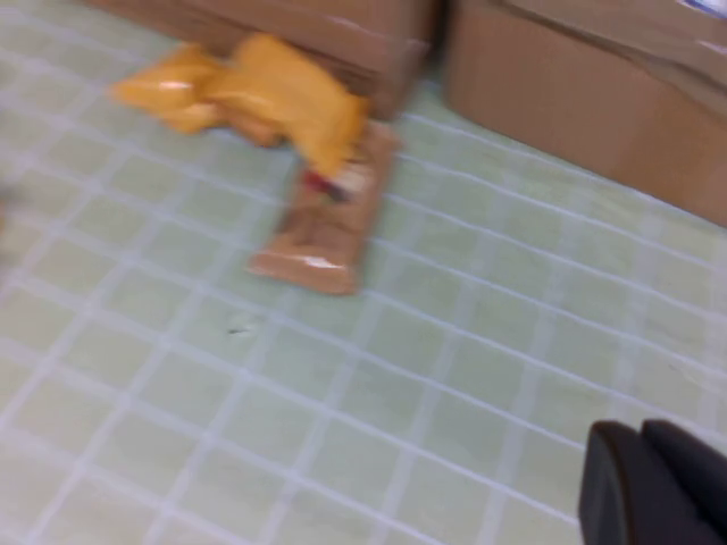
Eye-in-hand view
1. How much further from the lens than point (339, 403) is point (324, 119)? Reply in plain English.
Point (324, 119) is farther by 7.0 cm.
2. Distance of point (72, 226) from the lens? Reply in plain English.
It's about 42.6 cm away.
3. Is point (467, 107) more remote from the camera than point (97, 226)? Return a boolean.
True
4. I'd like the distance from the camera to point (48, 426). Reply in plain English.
About 35.3 cm from the camera.
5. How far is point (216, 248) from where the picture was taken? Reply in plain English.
Somewhere near 42.8 cm.
